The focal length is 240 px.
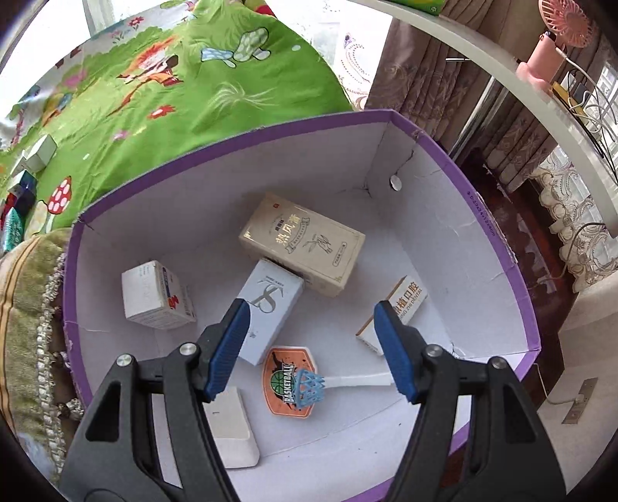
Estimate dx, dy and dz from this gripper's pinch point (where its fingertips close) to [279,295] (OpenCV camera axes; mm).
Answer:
(-28, 9, 59)

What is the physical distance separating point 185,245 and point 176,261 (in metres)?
0.021

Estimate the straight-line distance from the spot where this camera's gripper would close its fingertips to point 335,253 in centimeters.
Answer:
7.1

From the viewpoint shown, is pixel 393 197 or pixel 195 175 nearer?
pixel 195 175

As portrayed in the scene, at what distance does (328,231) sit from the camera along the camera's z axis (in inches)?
7.87

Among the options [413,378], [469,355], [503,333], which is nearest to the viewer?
[413,378]

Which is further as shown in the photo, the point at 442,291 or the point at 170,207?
the point at 442,291

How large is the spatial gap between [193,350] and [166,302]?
110 millimetres

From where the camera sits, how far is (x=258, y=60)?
0.215 metres

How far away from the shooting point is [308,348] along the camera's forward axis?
0.184 meters

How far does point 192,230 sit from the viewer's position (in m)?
0.216

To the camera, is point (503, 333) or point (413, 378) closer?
point (413, 378)

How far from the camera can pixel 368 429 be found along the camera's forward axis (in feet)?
0.490

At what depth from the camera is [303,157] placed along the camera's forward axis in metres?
0.205

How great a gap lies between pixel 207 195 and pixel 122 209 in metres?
0.079

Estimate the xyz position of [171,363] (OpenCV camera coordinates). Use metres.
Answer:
(-0.048, 0.042, 0.062)

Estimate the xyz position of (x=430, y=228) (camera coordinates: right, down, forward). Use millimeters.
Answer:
(111, -10, 205)

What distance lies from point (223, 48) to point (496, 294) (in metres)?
0.410

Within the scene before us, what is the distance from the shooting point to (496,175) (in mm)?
958

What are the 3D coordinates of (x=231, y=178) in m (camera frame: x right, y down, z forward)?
(-0.069, -0.052, 0.189)

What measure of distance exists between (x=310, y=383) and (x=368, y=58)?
0.959 m

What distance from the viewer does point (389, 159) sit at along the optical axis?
224mm

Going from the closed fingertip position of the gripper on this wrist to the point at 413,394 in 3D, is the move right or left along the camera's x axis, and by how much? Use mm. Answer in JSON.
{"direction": "right", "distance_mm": 31}

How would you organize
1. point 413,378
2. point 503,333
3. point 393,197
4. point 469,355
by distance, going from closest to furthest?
point 413,378
point 503,333
point 469,355
point 393,197

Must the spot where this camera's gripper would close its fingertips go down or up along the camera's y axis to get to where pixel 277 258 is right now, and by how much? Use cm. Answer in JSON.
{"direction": "up", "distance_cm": 2.2}

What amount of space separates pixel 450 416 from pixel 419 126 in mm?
1086

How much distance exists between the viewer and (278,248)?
19.1 cm
